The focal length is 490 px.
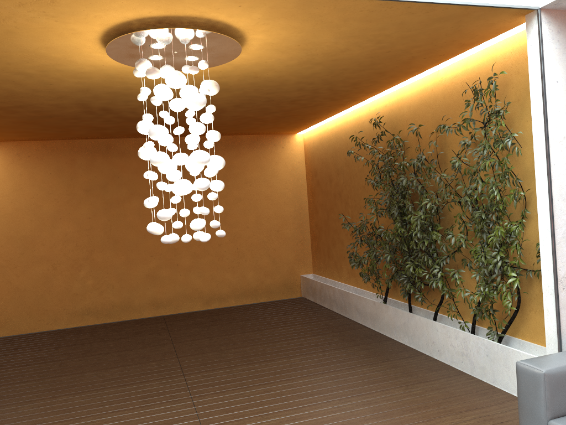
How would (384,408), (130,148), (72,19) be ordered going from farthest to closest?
(130,148)
(384,408)
(72,19)

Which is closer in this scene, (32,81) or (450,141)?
(32,81)

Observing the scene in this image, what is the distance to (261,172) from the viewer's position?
8.81 meters

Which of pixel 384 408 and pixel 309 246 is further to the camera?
pixel 309 246

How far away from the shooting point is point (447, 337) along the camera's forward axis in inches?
192

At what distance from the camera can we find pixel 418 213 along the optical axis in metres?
4.92

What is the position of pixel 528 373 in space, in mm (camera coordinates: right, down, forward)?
(1461, 960, 2921)

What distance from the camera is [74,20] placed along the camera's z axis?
3.16 metres

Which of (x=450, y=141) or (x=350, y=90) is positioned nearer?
(x=450, y=141)

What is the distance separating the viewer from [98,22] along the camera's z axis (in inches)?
127

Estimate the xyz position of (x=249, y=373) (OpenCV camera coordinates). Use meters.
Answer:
(-0.34, 1.66, 5.04)

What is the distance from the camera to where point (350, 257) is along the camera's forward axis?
6451 mm

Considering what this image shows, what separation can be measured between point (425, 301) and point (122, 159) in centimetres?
530

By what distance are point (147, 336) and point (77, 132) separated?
3.16 metres

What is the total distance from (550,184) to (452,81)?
1.75 metres

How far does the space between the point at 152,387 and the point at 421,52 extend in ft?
13.4

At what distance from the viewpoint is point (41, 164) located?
25.4ft

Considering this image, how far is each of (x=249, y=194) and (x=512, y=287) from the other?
5.35 metres

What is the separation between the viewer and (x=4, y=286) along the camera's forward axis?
7574 mm

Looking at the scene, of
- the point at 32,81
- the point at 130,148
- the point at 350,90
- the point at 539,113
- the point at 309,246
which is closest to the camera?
the point at 539,113

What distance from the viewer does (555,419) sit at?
2822mm

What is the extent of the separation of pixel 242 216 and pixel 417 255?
13.3 ft

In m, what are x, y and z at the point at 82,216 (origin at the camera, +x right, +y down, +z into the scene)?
(-3.24, 0.07, 7.92)
